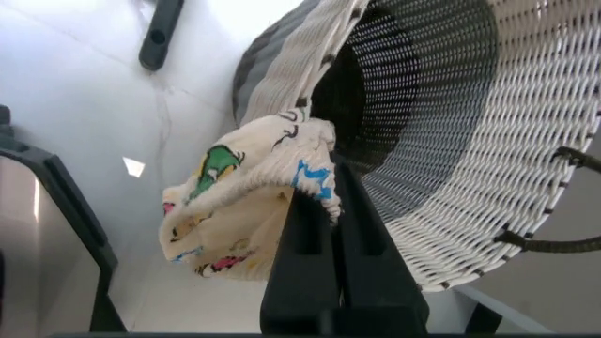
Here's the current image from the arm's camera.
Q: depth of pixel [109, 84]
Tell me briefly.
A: Looks like 50.4 cm.
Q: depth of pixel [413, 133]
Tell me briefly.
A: Looks like 56.8 cm.
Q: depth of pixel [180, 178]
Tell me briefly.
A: Looks like 59.2 cm.
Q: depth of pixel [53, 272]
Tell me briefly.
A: Looks like 33.0 cm.
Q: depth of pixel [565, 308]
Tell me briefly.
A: Looks like 85.3 cm.
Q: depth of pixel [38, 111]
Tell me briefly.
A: Looks like 47.1 cm.
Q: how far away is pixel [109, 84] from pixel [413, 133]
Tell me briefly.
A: Looks like 54.1 cm.
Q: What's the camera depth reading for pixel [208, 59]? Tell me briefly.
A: 56.3 cm.
